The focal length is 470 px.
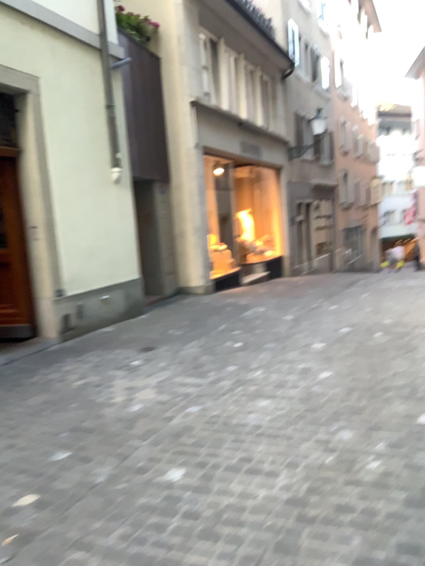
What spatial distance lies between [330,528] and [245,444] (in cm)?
88

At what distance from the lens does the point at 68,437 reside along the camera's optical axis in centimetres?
304

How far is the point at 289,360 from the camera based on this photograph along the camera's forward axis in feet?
14.8

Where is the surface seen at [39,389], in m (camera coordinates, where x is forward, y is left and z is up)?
(3.94, 1.43, -0.94)

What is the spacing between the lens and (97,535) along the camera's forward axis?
6.86ft

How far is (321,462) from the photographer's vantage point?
8.29 feet

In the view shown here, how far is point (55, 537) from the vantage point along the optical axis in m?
2.10

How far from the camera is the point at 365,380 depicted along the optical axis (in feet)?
12.4

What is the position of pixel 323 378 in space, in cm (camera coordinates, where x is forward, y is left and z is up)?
(391, -92, -84)

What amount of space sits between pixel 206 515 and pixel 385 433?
125 centimetres

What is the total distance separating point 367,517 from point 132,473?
1.22 metres

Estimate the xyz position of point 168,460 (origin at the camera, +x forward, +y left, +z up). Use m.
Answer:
(2.70, 0.25, -1.04)

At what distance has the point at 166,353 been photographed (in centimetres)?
496

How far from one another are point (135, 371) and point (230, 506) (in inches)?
91.5

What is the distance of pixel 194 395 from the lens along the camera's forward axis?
370cm

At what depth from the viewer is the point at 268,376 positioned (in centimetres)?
409
